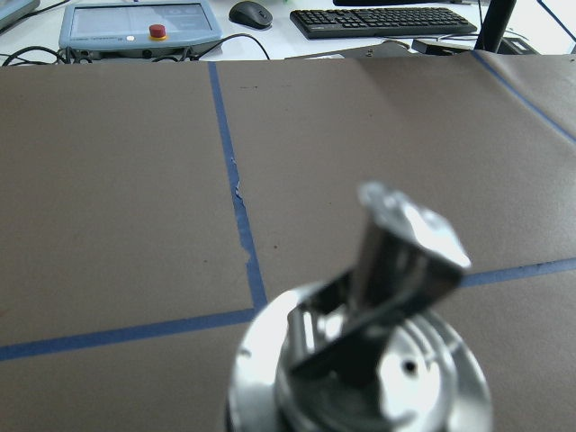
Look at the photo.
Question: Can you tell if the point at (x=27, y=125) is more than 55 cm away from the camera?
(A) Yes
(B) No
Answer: (B)

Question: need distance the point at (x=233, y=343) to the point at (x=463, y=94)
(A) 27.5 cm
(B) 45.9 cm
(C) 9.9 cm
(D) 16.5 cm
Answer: (B)

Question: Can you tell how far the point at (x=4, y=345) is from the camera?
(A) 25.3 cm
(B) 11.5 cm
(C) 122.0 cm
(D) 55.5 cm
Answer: (A)

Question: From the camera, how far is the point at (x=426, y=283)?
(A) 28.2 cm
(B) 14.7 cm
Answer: (B)

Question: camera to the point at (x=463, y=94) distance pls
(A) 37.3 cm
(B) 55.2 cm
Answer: (B)

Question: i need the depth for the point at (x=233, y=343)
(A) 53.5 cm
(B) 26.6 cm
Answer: (B)

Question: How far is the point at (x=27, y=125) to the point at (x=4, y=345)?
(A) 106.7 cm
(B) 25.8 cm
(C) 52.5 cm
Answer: (B)

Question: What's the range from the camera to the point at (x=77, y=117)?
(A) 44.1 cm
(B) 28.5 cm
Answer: (A)

